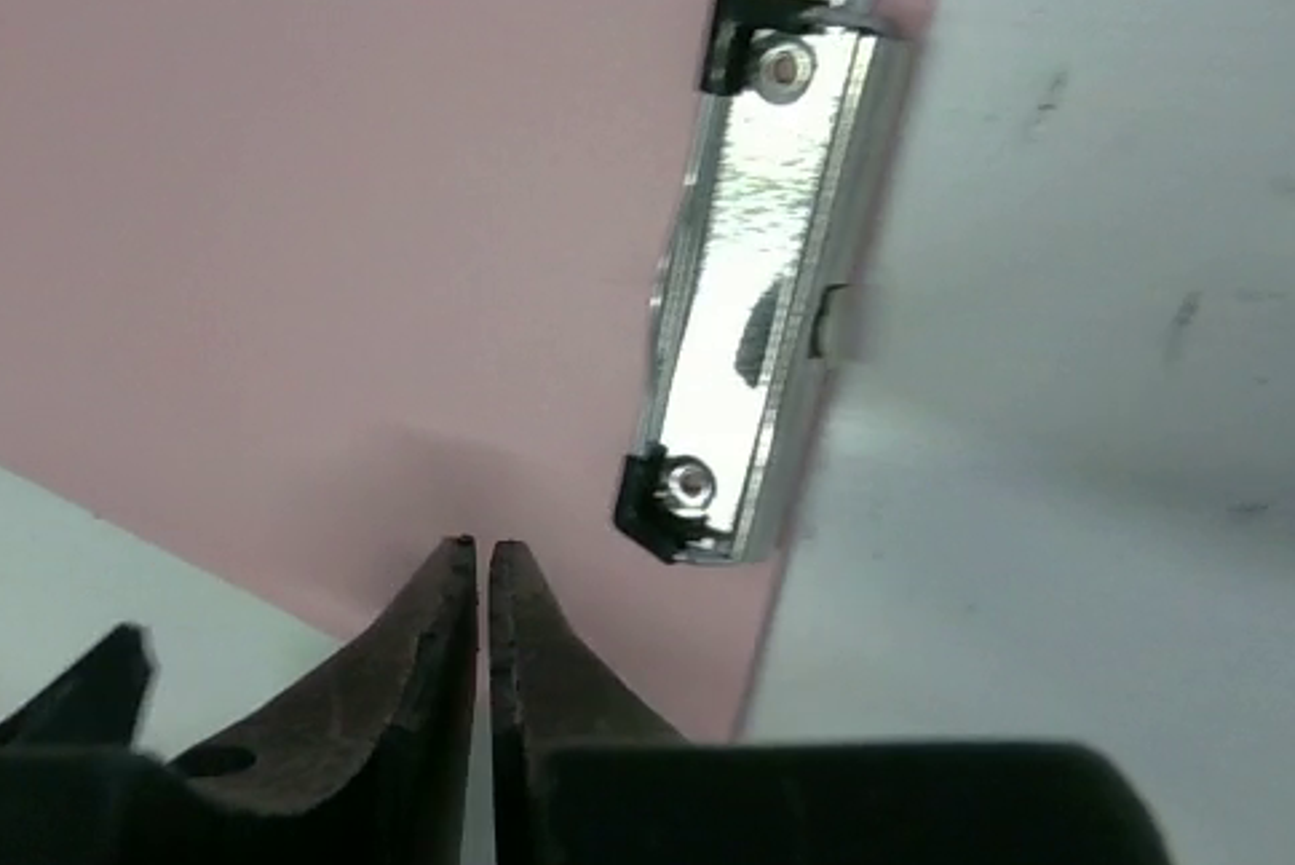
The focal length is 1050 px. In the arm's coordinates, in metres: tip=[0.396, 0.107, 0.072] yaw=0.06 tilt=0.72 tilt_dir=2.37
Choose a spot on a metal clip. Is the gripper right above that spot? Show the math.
Metal clip: at (804, 70)
Where the gripper would land: (632, 448)
Error right in the image ≈ 0.025 m
Error up in the image ≈ 0.064 m
Image right, in the arm's axes = (cos(yaw), sin(yaw)) = (cos(0.06), sin(0.06)) = (0.998, 0.060)
Image up, in the arm's axes = (-sin(yaw), cos(yaw)) = (-0.060, 0.998)
Move = error right · image right + error up · image up = 0.025 · (0.998, 0.060) + 0.064 · (-0.060, 0.998) = (0.021, 0.065) m
Goal = tip + move = (0.396, 0.107) + (0.021, 0.065) = (0.417, 0.172) m
Length of the move = √(0.021² + 0.065²) = 0.068 m
Lined up (within 0.02 m)? 0.068 ≥ 0.02, so no
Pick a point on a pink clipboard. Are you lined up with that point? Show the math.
Pink clipboard: at (239, 132)
Where the gripper would land: (632, 448)
Error right in the image ≈ -0.093 m
Error up in the image ≈ 0.050 m
Image right, in the arm's axes = (cos(yaw), sin(yaw)) = (cos(0.06), sin(0.06)) = (0.998, 0.060)
Image up, in the arm's axes = (-sin(yaw), cos(yaw)) = (-0.060, 0.998)
Move = error right · image right + error up · image up = -0.093 · (0.998, 0.060) + 0.050 · (-0.060, 0.998) = (-0.096, 0.044) m
Goal = tip + move = (0.396, 0.107) + (-0.096, 0.044) = (0.300, 0.151) m
Length of the move = √((-0.096)² + 0.044²) = 0.106 m
Lined up (within 0.02 m)? 0.106 ≥ 0.02, so no
